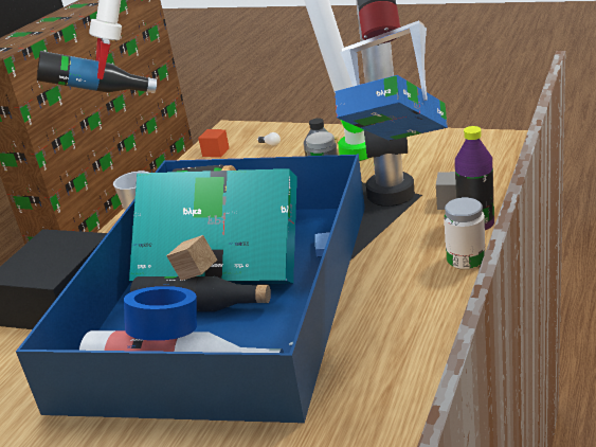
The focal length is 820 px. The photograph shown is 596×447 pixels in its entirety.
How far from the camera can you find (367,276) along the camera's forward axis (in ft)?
4.678

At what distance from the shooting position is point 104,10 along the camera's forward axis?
64.91 inches

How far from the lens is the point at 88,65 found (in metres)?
1.672

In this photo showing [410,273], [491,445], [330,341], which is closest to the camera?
[491,445]

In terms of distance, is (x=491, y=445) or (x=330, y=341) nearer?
(x=491, y=445)

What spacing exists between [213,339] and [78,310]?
0.852 ft

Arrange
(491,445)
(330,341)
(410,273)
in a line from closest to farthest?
(491,445), (330,341), (410,273)

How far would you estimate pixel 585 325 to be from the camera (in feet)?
8.270

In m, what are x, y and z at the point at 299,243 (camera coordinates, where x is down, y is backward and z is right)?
(0.037, -1.552, 0.002)

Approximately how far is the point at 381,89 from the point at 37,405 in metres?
0.676

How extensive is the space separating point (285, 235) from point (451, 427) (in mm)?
592

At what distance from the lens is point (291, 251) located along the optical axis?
1425 mm

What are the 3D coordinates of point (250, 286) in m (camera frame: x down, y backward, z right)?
(0.104, -1.366, -0.078)

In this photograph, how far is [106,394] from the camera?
1.187 meters

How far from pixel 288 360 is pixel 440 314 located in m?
0.328

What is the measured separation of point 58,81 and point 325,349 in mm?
805

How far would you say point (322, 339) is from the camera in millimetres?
1251

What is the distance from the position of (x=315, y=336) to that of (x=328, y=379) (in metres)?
0.066

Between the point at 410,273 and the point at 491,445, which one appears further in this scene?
the point at 410,273

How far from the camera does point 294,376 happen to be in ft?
3.598

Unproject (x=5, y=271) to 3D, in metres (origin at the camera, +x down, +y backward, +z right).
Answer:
(0.082, -1.439, -0.498)

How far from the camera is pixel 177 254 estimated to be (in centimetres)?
136.0
